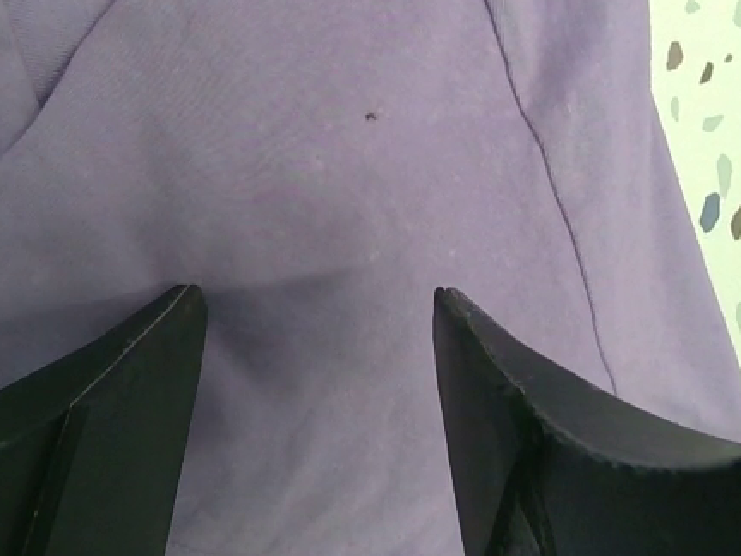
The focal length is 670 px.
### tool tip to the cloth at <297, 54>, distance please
~5.6 cm

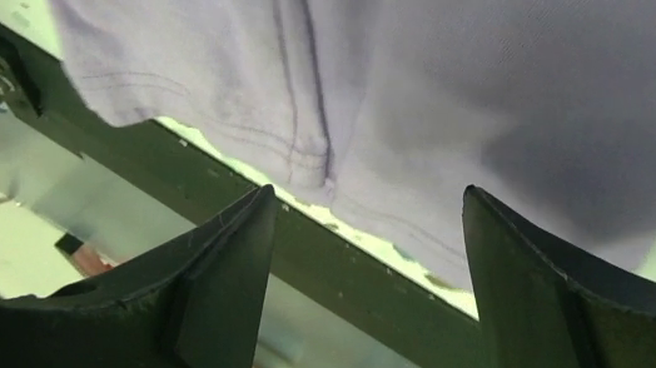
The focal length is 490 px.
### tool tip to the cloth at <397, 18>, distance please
~5.3 cm

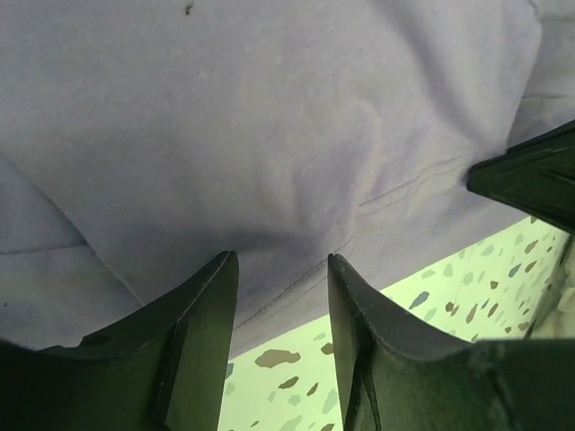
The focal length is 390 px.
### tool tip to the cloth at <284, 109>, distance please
~5.7 cm

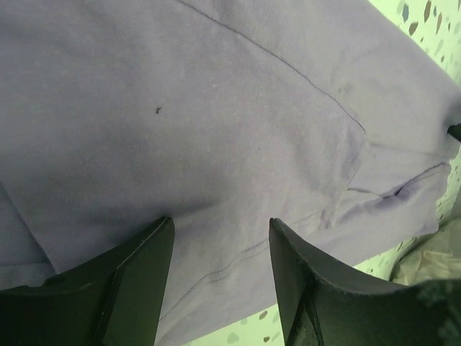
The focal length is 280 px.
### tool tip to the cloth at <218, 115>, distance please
~5.7 cm

